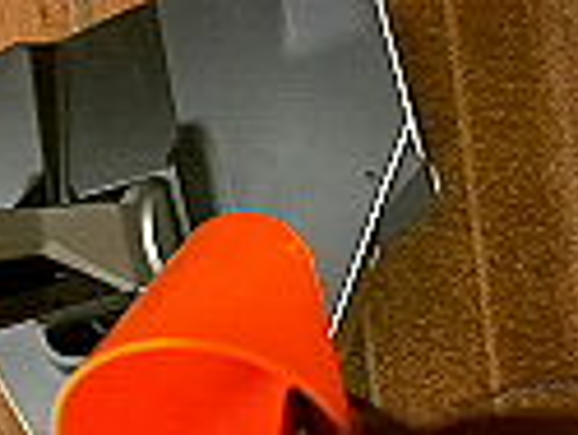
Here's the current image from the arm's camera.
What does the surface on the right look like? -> It is brown and speckled, with thin lighter lines running along it.
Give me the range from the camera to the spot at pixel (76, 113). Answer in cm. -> About 52.8 centimetres from the camera.
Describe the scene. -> A bright orange, rounded object fills the bottom of the view. Behind it is a large grey structure with white edges, along with darker grey panels and a beige part on the left. A brown, speckled surface with faint lines runs down the right side.
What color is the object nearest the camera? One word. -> Orange
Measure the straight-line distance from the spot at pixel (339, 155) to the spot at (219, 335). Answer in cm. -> It comes to 31.1 centimetres.
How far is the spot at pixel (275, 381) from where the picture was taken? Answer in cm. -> 13.5 centimetres or so.
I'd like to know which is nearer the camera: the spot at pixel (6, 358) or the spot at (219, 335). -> The spot at (219, 335) is nearer.
